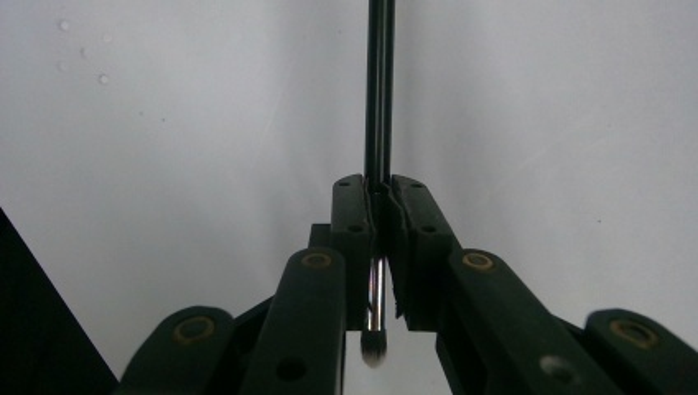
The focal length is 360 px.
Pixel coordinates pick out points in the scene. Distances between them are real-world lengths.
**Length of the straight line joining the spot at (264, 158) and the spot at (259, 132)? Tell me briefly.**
Somewhere around 0.4 inches.

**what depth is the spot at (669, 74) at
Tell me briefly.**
About 6.2 inches.

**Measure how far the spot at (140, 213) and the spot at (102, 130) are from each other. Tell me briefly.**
That's roughly 1.4 inches.

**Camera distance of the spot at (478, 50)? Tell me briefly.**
5.8 inches.

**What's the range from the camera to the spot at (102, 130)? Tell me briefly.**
That's 5.4 inches.

